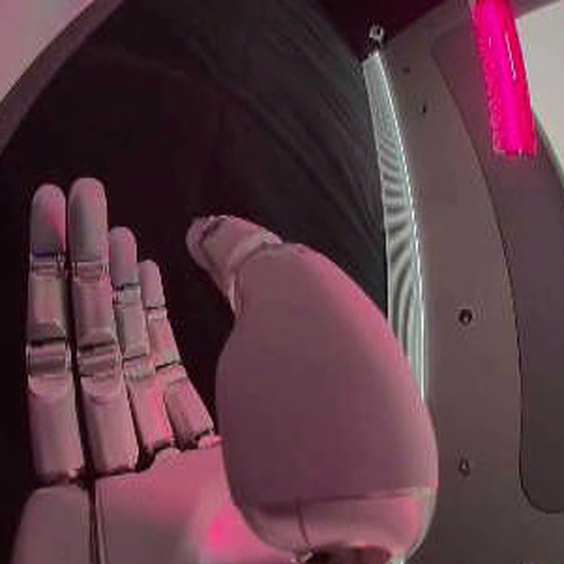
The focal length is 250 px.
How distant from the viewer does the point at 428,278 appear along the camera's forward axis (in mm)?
1894

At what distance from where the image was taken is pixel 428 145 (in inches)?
85.77

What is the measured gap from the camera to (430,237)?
1.972 m

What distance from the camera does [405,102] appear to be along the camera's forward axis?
96.88 inches
